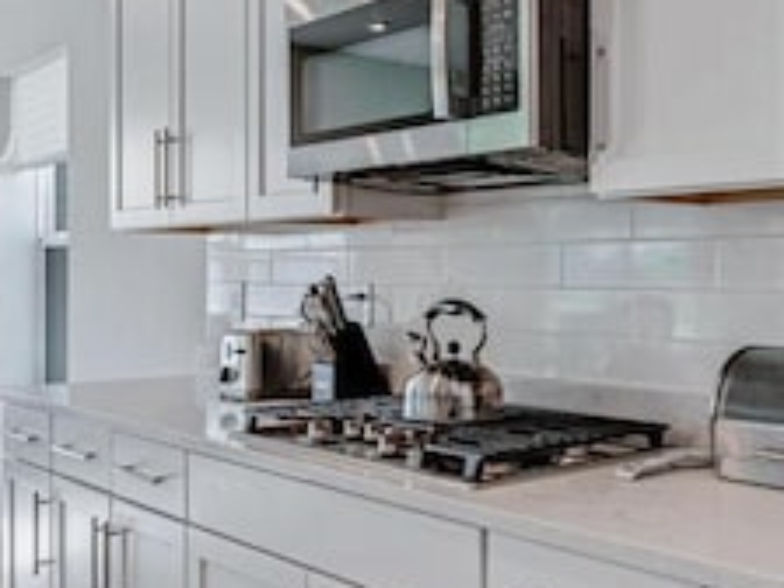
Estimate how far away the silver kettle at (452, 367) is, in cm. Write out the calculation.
Opposite edges: (452, 298), (452, 422)
Actual size ≈ 24.5 cm
Apparent size = 422 − 298 = 124 px
Focal length ≈ 1090 px
Distance from the camera = focal length × actual size / apparent size = 1090 × 24.5 / 124 = 215.4 cm
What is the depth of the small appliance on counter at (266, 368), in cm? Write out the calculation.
Opposite edges: (217, 361), (313, 361)
Actual size ≈ 25.9 cm
Apparent size = 313 − 217 = 96 px
Distance from the camera = focal length × actual size / apparent size = 1090 × 25.9 / 96 = 294.1 cm
